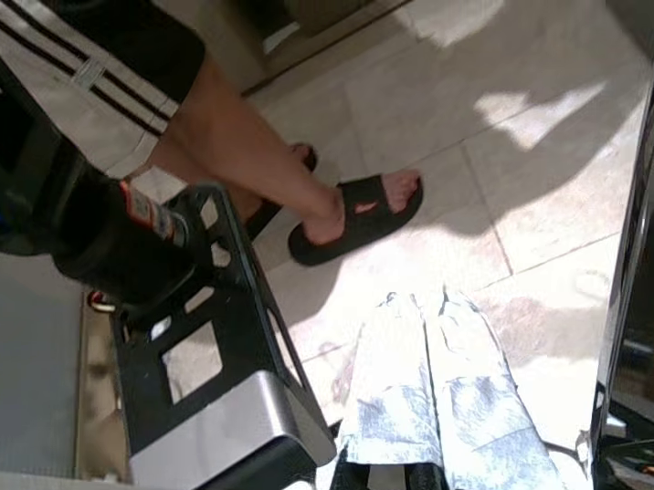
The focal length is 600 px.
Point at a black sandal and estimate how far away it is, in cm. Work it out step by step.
Location: (369, 224)
Edges: (340, 183), (367, 244)
Span in the image = sqrt((367 - 340)**2 + (244 - 183)**2) = 67 px
Physical span ~ 14.5 cm
Distance = focal length * physical span / span in the image = 600 * 14.5 / 67 = 129.9 cm
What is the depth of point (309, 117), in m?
1.678
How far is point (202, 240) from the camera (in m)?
0.556
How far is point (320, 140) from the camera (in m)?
1.610
